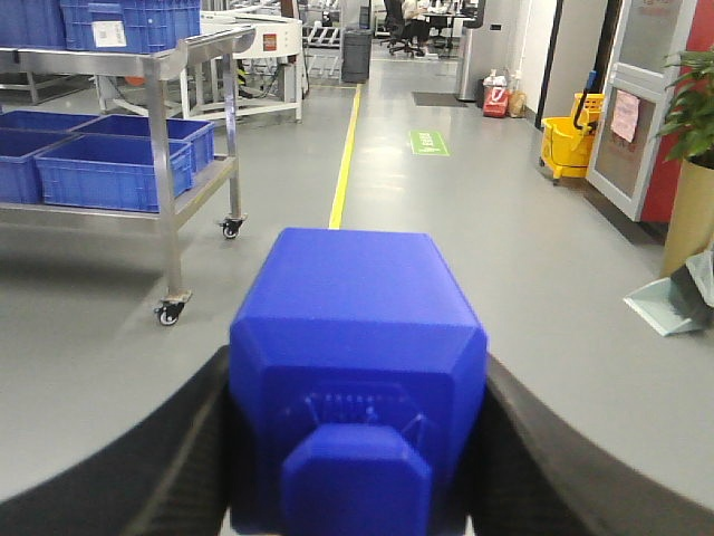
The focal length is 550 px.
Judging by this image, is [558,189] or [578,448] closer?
[578,448]

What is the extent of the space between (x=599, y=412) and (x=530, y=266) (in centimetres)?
93.1

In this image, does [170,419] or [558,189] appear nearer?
[170,419]

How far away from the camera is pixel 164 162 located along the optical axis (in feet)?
5.564

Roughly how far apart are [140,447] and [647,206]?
296.9 centimetres

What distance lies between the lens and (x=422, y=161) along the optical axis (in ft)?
12.475

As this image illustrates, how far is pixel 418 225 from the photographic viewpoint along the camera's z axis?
2812mm

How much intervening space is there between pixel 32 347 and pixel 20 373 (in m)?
0.130

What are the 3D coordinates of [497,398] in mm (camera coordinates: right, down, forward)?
(24, 25, 96)

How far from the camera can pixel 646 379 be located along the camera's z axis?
69.98 inches

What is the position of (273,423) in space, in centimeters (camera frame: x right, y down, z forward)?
(-1.4, 2.9, 9.5)

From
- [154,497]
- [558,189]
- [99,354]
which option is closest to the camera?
[154,497]

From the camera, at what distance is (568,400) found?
1.665m

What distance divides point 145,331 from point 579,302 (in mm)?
1623

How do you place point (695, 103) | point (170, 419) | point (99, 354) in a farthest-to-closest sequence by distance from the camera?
point (695, 103)
point (99, 354)
point (170, 419)

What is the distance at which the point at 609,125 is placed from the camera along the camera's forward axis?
303.3cm

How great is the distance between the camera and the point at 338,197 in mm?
3115

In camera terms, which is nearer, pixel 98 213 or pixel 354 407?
pixel 354 407

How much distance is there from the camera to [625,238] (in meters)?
2.771

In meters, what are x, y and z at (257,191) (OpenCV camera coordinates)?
(-0.575, -0.338, 3.136)

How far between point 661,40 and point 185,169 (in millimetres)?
2186

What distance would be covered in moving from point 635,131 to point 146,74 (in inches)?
89.60

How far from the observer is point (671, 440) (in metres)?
1.536
